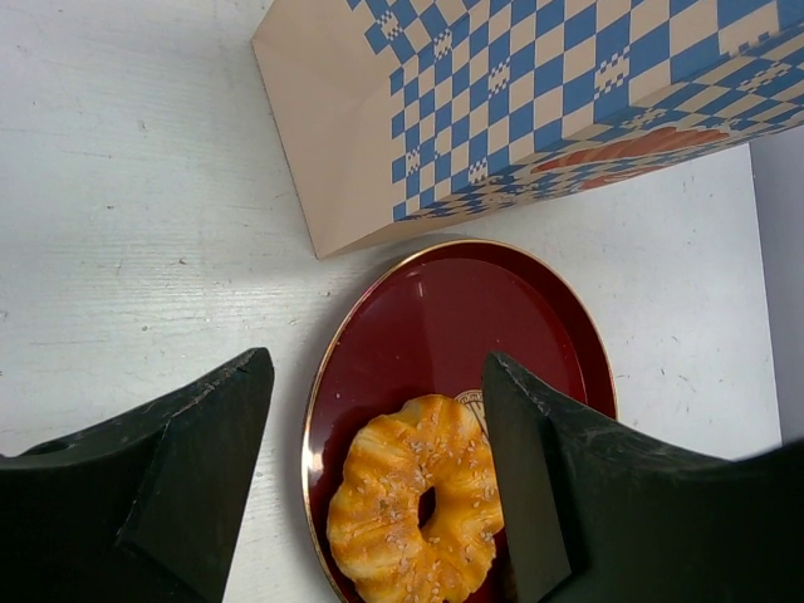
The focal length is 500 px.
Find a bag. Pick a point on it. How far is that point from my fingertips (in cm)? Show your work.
Where the fingertips would meet: pixel (374, 361), depth ≈ 14.9 cm
Bag: pixel (429, 113), depth ≈ 21.2 cm
Ahead = object depth − fingertip depth = 21.2 − 14.9 = 6.3 cm
Right of the fingertips ≈ 2.1 cm
Down from the fingertips ≈ -10.0 cm
Total distance = √(ahead² + right² + down²) = √(6.3² + 2.1² + (-10.0)²) = 12.0 cm
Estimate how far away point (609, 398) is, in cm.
44.7
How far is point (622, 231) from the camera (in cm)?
51.8
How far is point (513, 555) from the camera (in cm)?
11.1
